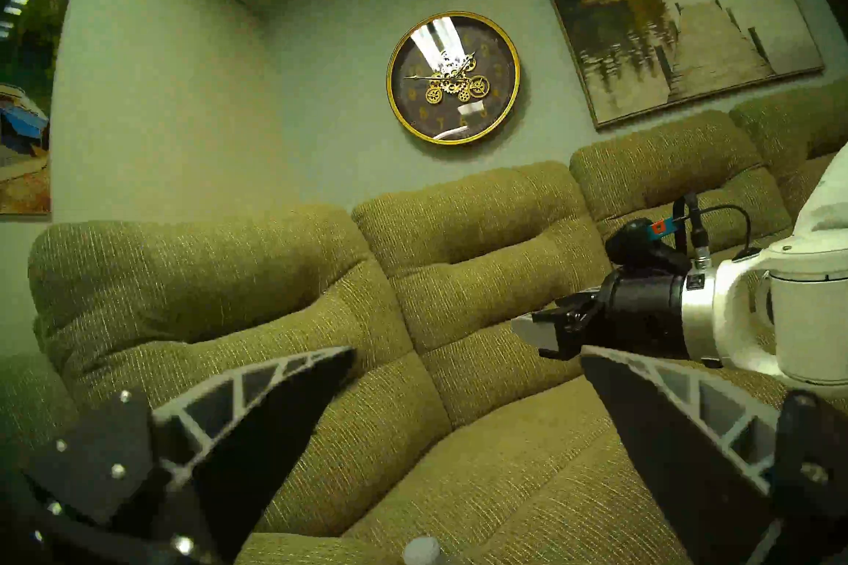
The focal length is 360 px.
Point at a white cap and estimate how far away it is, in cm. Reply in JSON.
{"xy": [422, 551], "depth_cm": 23.0}
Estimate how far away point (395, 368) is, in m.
0.797
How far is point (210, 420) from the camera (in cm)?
6.5
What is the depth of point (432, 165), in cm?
159.8
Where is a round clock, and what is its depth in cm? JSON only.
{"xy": [451, 81], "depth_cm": 151.7}
